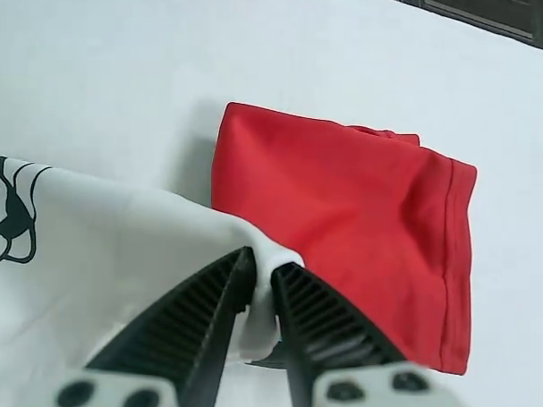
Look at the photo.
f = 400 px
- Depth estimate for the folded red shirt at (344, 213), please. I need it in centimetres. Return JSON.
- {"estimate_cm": 26.1}
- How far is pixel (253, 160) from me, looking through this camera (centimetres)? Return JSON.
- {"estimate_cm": 25.5}
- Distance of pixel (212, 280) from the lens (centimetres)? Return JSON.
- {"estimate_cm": 11.8}
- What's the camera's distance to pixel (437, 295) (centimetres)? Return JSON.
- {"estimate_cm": 25.2}
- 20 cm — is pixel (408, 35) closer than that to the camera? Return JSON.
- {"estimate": false}
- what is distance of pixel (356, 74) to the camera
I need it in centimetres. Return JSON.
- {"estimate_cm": 35.5}
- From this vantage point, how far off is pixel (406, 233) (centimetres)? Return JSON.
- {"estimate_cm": 26.9}
